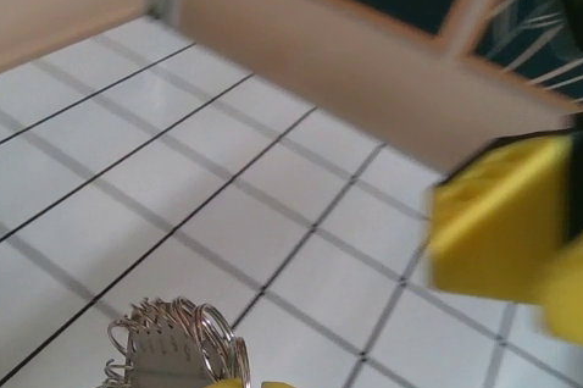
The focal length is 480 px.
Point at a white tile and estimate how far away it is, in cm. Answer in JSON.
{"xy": [325, 281], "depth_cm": 44.4}
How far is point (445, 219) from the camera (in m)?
0.14
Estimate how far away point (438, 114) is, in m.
0.63
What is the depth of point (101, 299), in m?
0.39
